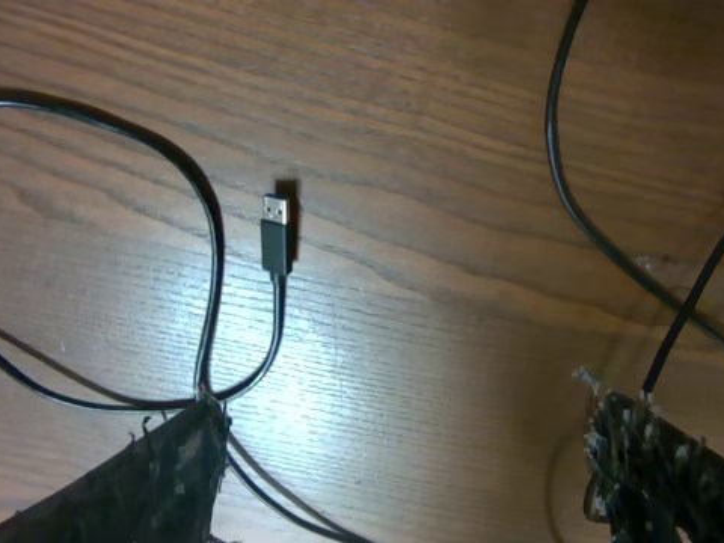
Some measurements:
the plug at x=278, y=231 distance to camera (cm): 24
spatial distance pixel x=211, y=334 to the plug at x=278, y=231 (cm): 7
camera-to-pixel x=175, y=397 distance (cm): 29
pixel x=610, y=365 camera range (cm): 27
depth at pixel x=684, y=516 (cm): 6
